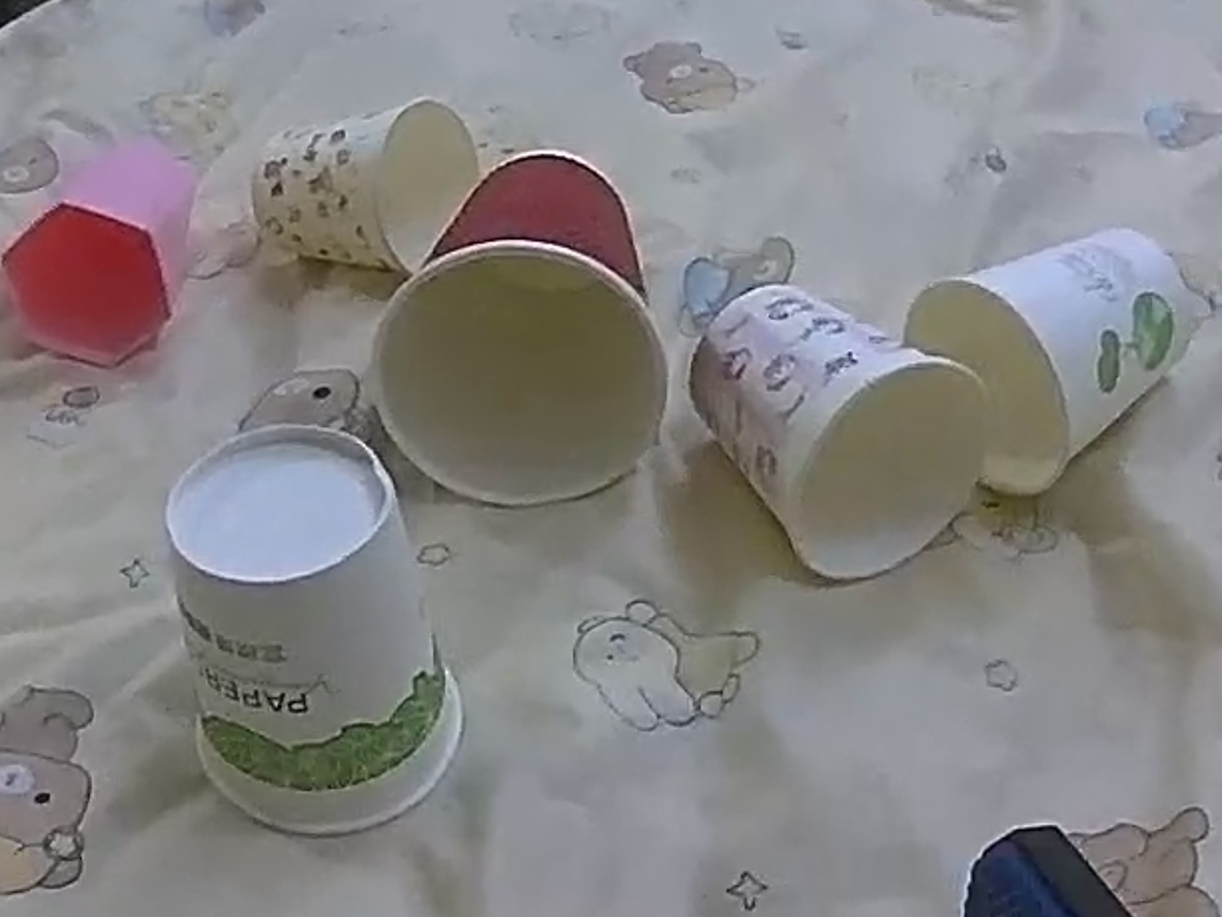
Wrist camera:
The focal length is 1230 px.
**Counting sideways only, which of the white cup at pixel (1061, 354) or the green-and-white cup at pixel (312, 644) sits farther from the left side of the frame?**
the white cup

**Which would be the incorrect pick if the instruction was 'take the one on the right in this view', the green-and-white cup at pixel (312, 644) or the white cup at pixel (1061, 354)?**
the green-and-white cup

